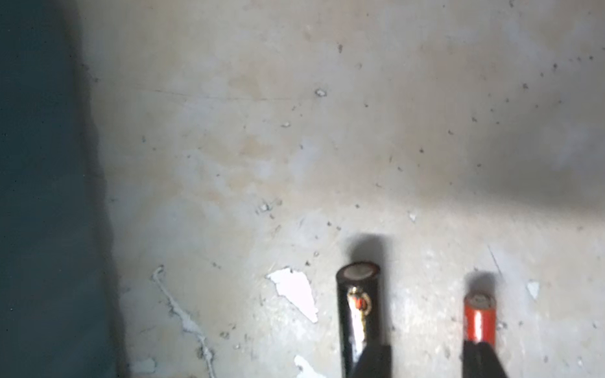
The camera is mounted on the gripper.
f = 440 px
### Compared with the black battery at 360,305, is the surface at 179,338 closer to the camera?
No.

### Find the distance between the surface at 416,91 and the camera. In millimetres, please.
126 millimetres.

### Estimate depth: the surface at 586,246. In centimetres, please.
12.1 centimetres.

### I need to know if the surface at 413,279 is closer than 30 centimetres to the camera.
Yes.

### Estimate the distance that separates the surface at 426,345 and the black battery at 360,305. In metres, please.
0.030 metres.

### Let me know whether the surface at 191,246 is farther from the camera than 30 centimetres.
No.

